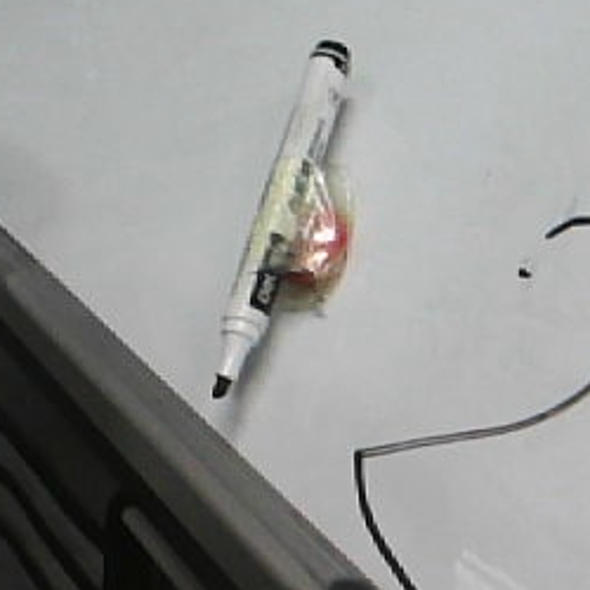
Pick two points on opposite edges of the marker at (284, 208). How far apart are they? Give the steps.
Actual span ~ 13.3 cm
Endpoints: (218, 398), (341, 46)
Apparent span = sqrt((341 - 218)**2 + (398 - 46)**2) = 373 px
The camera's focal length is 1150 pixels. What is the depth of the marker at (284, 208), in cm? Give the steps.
Distance from the camera = focal length * actual span / apparent span = 1150 * 13.3 / 373 = 41.0 cm
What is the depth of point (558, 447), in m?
0.305
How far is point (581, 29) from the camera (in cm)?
37.1
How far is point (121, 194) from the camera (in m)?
0.499
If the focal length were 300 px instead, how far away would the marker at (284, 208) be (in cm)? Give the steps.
Distance from the camera = focal length * actual span / apparent span = 300 * 13.3 / 373 = 10.7 cm
